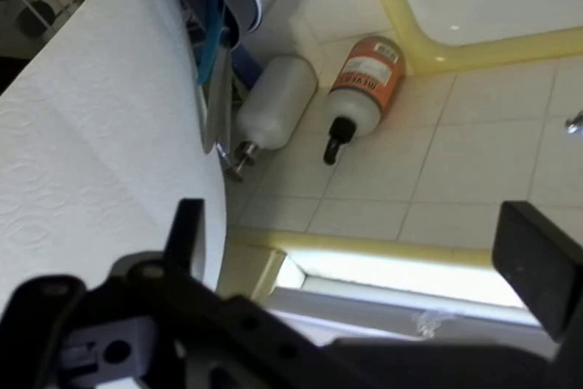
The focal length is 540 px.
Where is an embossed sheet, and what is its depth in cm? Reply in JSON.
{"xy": [56, 189], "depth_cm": 36.7}
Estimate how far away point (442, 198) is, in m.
0.532
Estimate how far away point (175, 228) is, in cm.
13.8
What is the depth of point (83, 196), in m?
0.387
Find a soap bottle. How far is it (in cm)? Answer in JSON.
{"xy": [371, 74], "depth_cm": 62.4}
